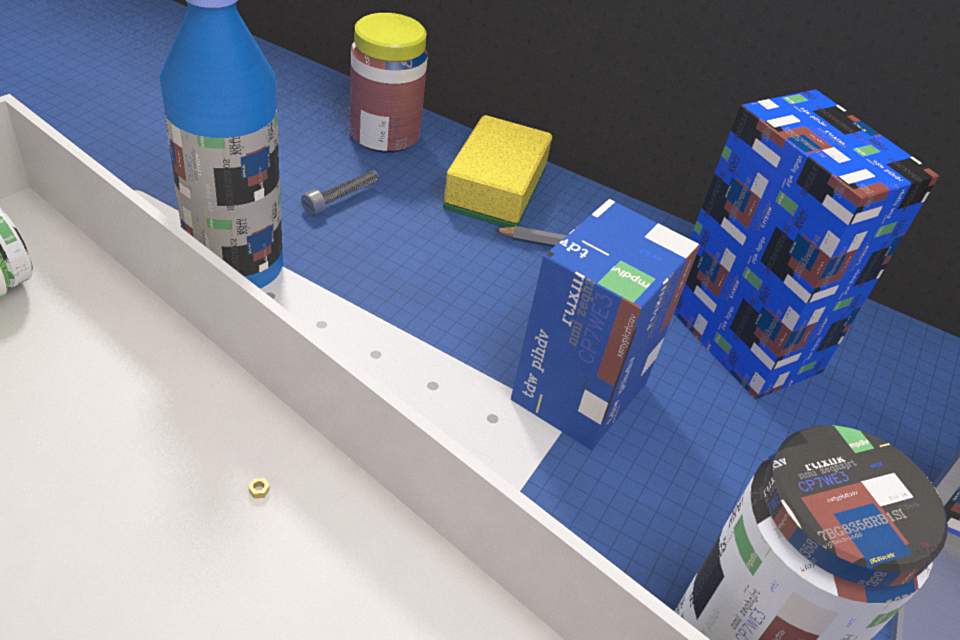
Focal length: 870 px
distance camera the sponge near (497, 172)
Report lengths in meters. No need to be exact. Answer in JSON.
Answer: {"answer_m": 0.67}
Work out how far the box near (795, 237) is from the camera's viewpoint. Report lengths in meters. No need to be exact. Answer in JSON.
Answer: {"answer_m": 0.51}
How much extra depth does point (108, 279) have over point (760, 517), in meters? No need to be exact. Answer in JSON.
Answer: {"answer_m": 0.23}
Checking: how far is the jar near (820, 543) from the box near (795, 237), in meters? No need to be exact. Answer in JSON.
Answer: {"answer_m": 0.24}
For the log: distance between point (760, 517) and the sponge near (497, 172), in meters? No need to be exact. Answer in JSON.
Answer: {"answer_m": 0.39}
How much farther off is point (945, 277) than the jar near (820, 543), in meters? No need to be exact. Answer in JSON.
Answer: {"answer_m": 0.41}
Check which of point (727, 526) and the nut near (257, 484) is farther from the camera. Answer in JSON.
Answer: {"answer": "nut near (257, 484)"}
